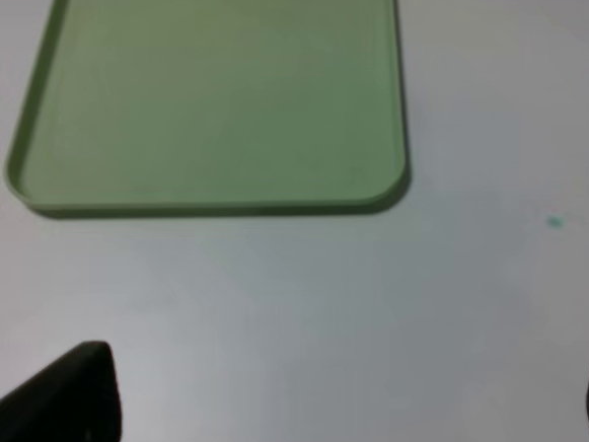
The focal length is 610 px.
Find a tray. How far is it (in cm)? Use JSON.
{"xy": [183, 97], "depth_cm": 44.9}
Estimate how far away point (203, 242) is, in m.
0.393
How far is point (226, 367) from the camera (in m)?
0.354
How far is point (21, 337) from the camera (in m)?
0.365
